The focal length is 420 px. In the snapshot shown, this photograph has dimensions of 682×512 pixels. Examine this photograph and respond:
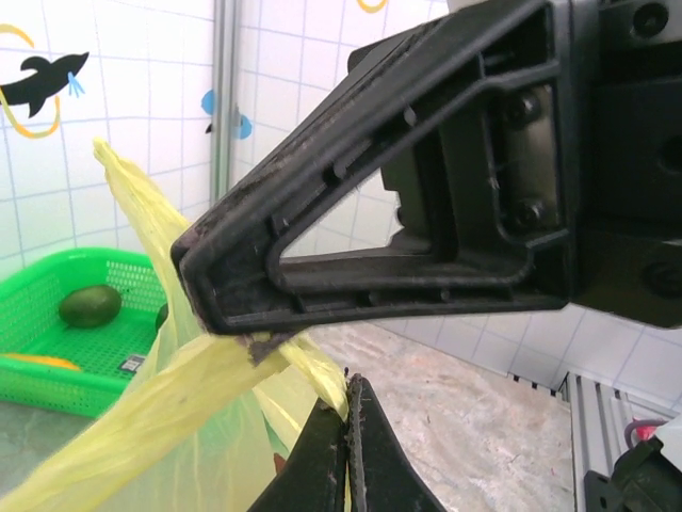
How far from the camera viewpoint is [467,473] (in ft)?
1.619

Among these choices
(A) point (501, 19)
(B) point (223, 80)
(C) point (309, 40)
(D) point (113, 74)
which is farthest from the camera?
(B) point (223, 80)

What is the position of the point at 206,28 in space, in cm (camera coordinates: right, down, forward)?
(-23.3, -40.1, 72.3)

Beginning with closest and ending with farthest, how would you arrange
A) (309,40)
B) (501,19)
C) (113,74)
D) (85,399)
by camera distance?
1. (501,19)
2. (85,399)
3. (113,74)
4. (309,40)

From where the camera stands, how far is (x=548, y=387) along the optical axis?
0.728m

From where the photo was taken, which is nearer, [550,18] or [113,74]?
[550,18]

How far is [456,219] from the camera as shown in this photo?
0.098 meters

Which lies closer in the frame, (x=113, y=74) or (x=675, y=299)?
(x=675, y=299)

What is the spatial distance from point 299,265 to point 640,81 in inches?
2.88

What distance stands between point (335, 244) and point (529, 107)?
744 millimetres

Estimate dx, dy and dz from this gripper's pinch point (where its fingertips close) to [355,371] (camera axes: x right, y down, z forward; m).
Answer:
(0.022, 0.137, 0.530)

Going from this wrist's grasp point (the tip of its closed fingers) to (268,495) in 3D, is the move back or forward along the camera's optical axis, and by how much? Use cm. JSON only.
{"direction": "back", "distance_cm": 4.1}

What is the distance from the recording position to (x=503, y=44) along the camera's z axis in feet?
0.246

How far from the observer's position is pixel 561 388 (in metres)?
0.696

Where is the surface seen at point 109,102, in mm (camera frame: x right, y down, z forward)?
(-341, -229, 611)

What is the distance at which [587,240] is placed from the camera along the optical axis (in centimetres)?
8.7

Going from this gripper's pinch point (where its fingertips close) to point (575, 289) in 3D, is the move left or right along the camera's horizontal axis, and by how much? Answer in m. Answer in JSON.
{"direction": "right", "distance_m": 0.051}

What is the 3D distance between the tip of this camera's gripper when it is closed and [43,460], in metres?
0.486

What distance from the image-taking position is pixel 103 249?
0.639m

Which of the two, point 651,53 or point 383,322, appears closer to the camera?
point 651,53

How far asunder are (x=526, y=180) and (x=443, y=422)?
54.0cm

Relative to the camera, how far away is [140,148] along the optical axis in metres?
0.685

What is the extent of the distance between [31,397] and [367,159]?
0.548 metres

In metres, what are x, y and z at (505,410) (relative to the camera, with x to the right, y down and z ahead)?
(0.240, 0.219, 0.600)

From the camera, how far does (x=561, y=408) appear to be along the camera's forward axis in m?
0.620

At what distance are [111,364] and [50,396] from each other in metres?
0.105

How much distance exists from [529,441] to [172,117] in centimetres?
75.1
